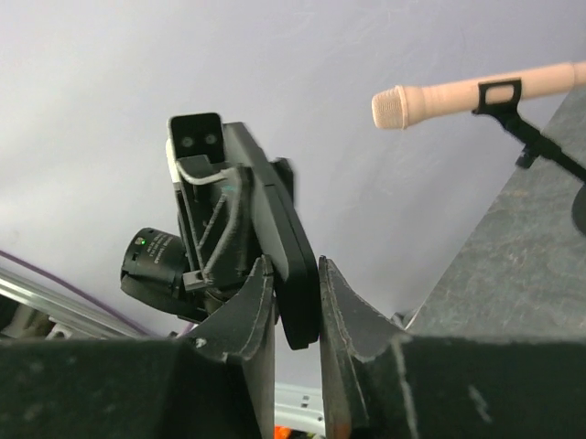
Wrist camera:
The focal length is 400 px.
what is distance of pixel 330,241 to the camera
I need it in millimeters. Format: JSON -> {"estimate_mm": 768}
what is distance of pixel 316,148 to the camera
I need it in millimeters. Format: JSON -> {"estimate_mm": 719}
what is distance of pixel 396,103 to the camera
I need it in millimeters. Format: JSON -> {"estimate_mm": 429}
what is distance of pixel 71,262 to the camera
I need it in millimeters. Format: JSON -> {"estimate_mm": 757}
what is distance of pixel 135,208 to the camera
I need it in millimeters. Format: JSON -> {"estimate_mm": 734}
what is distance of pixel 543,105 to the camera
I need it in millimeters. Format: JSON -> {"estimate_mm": 696}
